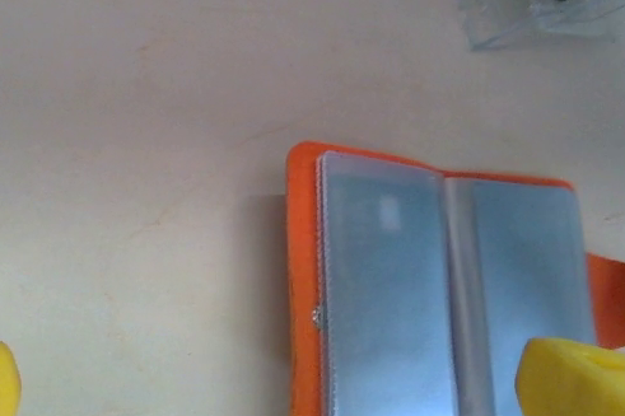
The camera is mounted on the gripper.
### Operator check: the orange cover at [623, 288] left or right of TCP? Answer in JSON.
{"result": "right"}

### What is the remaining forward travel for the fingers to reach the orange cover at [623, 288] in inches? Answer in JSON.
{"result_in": 4.0}

